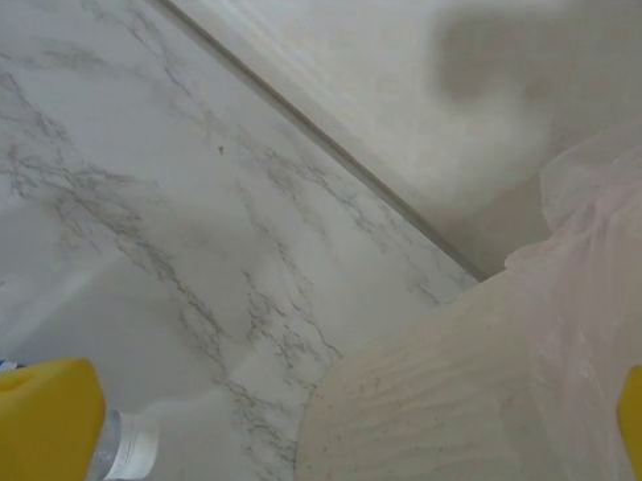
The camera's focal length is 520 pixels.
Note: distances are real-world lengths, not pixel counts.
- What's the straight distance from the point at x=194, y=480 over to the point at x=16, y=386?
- 10.4 in
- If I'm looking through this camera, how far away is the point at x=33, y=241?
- 12.5 in
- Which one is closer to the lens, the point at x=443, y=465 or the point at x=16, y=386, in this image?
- The point at x=16, y=386
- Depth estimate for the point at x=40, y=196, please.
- 13.0 in
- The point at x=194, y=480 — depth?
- 12.5 in
